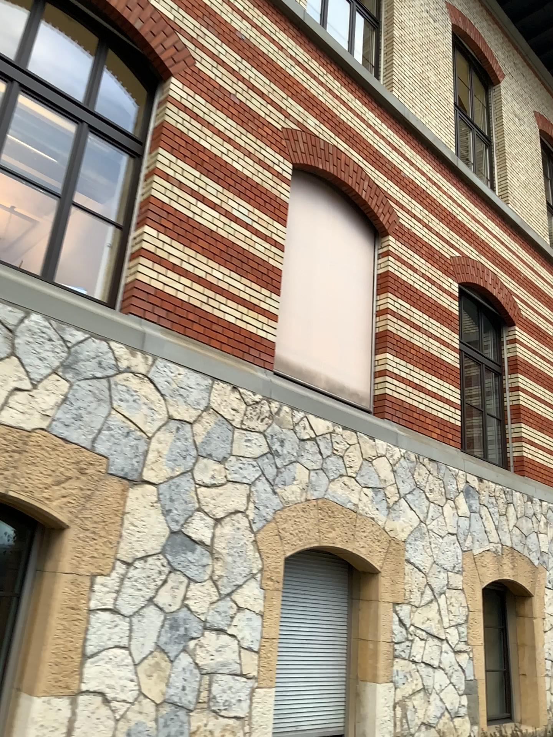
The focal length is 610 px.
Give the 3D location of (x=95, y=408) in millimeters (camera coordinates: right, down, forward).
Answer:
(-1231, 329, 4180)

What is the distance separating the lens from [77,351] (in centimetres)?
417

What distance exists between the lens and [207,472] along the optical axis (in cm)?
473

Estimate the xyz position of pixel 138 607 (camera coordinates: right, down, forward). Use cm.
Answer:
(-92, 165, 410)

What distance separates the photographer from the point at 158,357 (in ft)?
15.2

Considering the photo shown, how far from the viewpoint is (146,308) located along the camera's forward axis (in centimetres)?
496

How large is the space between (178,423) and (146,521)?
0.76m

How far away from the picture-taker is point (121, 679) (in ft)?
12.8

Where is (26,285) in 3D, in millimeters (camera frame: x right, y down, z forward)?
(-1673, -508, 4105)

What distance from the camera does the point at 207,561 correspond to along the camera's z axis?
4.55 metres

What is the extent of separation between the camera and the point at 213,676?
4.38 meters

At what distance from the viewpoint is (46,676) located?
360 cm

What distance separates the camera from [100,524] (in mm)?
4035

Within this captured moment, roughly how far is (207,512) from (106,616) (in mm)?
1038
